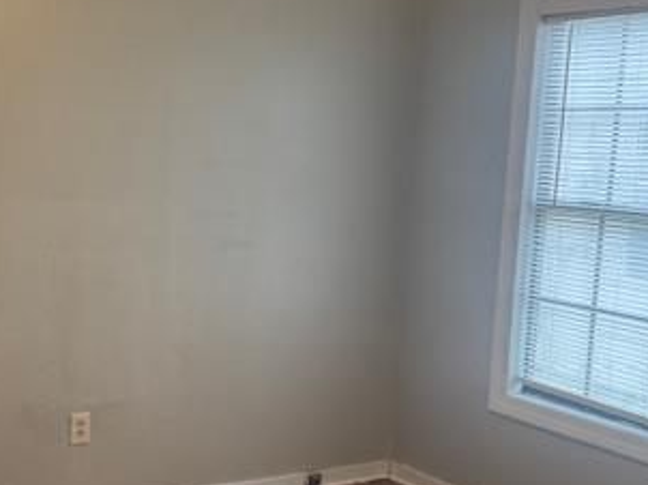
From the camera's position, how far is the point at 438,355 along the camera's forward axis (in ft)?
12.7

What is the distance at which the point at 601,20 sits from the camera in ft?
10.6

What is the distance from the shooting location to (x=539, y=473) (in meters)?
3.44

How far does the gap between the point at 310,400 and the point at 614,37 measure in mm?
1815

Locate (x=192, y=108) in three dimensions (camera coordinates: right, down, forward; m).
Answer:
(-0.49, -0.50, 3.34)

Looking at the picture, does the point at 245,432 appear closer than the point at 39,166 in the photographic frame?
No

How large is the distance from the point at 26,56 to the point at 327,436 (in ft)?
6.58

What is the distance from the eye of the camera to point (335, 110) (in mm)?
3739

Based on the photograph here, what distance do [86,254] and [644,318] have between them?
1.92 m

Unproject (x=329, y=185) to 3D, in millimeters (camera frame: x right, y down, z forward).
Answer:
(15, -234, 3761)

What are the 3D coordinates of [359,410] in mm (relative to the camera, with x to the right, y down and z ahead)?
(149, 741, 3973)

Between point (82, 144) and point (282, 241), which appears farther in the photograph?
point (282, 241)

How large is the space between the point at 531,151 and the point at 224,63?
1195mm

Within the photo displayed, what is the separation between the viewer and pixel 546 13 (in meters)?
3.40

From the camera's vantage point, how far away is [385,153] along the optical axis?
154 inches

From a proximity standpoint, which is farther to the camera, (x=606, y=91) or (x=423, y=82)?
(x=423, y=82)

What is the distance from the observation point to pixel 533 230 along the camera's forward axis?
3507 mm

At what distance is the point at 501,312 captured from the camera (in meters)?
3.60

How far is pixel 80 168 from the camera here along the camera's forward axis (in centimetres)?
310

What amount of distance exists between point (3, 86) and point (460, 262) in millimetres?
1932

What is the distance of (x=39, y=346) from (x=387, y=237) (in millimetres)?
1598
